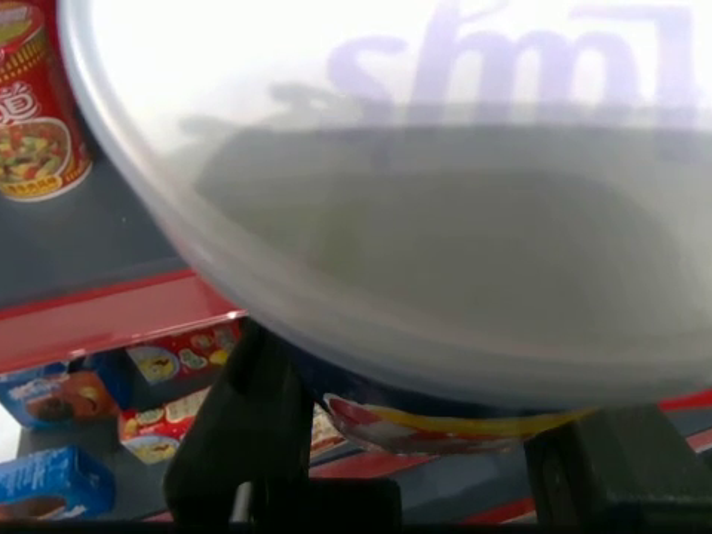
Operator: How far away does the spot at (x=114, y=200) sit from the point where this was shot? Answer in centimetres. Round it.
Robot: about 34 cm
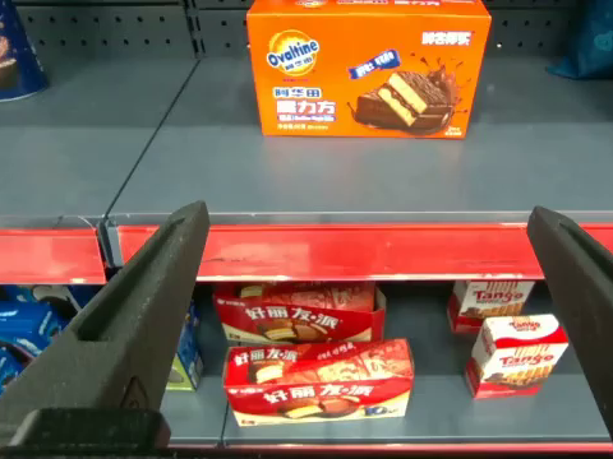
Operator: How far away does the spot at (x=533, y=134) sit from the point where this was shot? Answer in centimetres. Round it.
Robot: about 37 cm
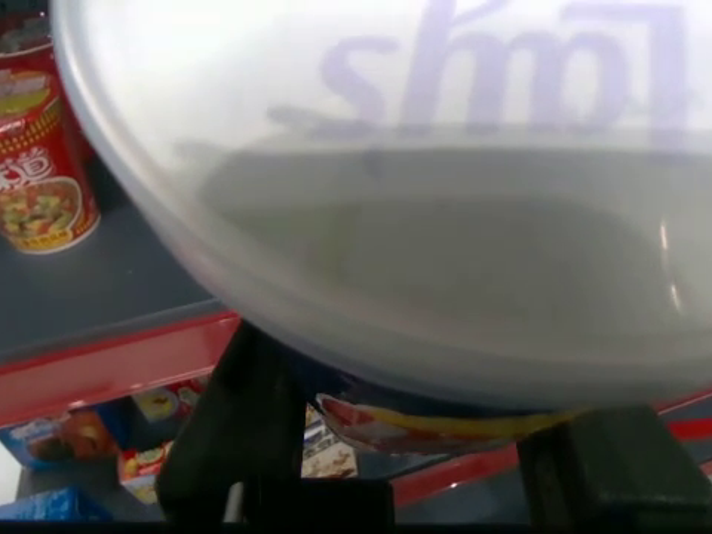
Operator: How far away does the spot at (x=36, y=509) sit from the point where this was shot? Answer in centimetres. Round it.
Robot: about 53 cm
